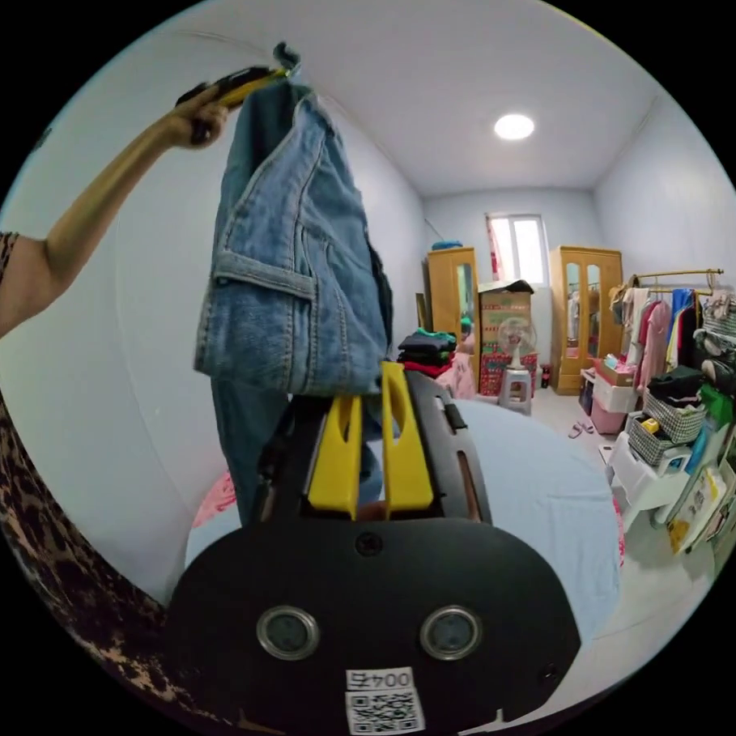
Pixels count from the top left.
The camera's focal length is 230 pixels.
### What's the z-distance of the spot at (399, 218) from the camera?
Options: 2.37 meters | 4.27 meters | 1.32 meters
2.37 meters

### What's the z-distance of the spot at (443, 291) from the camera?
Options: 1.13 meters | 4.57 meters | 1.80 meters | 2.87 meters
2.87 meters

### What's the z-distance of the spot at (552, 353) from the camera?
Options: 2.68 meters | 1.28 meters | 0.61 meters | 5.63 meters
2.68 meters

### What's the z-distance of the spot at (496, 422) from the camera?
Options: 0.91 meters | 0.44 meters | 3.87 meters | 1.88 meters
0.91 meters

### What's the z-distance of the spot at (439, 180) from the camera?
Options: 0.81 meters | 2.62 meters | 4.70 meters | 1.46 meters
2.62 meters

